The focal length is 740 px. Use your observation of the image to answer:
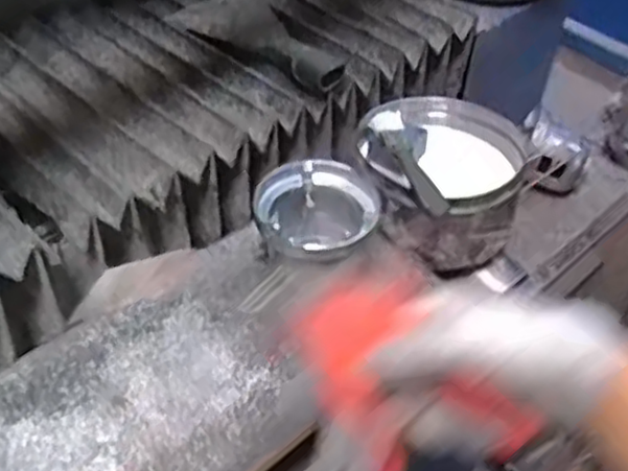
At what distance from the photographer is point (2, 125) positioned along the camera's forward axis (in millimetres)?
608

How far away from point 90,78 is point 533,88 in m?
0.53

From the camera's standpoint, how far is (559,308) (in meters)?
0.35

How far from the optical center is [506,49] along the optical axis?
869 millimetres

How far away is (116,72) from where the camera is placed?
659mm

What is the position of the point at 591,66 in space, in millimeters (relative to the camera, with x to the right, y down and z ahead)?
(374, -225, 989)

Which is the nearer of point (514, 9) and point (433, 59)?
point (433, 59)

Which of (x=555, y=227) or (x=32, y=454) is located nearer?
(x=32, y=454)

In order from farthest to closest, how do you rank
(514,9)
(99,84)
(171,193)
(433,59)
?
1. (514,9)
2. (433,59)
3. (99,84)
4. (171,193)

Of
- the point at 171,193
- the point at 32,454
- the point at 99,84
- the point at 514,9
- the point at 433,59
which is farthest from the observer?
the point at 514,9

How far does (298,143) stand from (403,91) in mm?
138

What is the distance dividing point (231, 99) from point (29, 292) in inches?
8.96

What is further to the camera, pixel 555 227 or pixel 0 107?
pixel 555 227

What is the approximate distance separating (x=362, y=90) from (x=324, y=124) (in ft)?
0.17

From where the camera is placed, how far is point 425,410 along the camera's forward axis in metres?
0.35

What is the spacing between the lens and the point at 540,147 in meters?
0.80

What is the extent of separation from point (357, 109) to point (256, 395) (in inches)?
11.12

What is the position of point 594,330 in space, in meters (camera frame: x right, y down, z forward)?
(0.134, 0.046, 0.342)

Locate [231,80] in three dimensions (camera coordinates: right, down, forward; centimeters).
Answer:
(-7.0, -13.4, 66.9)

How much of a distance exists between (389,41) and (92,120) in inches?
10.71

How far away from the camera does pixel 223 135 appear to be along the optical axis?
0.60m

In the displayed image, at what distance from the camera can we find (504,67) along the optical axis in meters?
0.88

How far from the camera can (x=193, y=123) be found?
0.62 m
